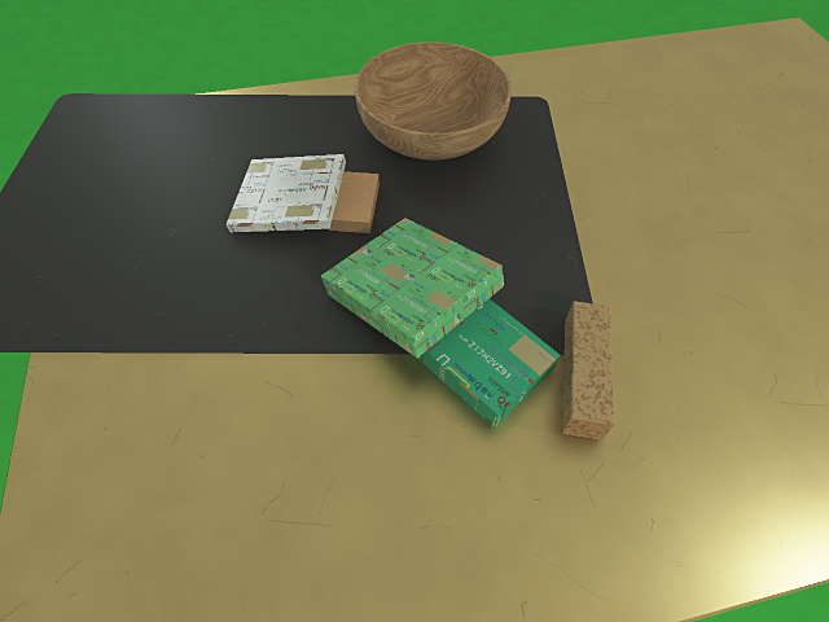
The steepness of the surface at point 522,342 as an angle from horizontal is 0°.
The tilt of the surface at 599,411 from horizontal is 0°.
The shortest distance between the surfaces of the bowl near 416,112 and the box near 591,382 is 19.4 centimeters.
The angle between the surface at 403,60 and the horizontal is 81°.
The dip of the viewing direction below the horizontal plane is 56°.
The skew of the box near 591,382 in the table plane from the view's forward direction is 10°.
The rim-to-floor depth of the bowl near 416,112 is 5.4 centimeters.
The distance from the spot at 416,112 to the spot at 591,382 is 37.8 centimeters.
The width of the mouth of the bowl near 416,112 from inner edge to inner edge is 15.4 centimeters.
